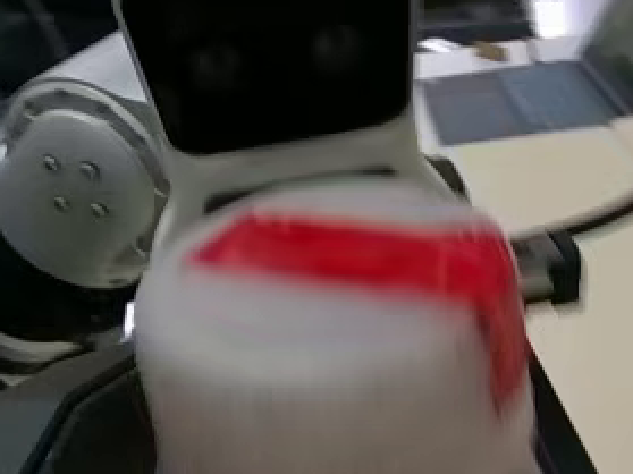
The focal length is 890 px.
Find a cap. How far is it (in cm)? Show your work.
Location: (339, 314)
Edge pixels: (153, 413), (528, 345)
Size in pixels = sqrt((528 - 153)^2 + (413 - 345)^2) = 381 px
True size ≈ 3.7 cm
Distance from the camera = focal length * true size / size in pixels = 890 * 3.7 / 381 = 8.6 cm
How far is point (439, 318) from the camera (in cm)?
8.2
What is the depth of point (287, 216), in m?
0.093
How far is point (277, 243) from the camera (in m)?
0.090
